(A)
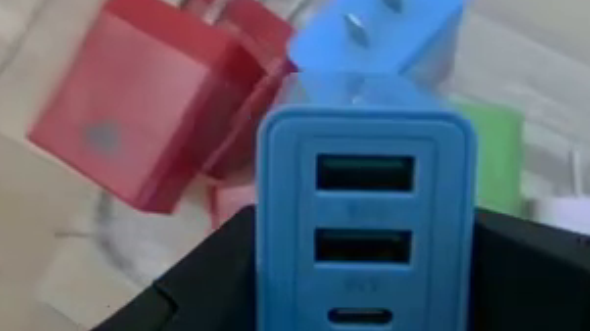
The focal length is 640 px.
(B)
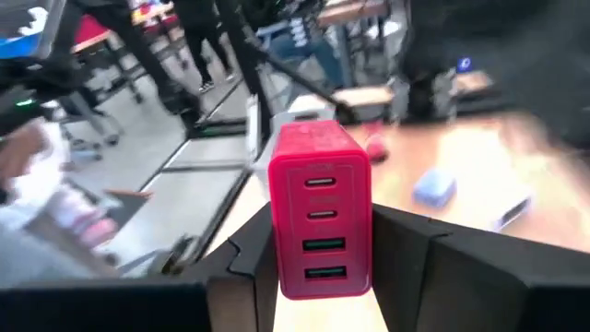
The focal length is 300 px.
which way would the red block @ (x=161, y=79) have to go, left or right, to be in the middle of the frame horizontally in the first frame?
Right
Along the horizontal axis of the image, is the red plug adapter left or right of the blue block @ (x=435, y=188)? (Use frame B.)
Left
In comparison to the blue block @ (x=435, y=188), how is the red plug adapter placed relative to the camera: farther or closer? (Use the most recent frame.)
Closer
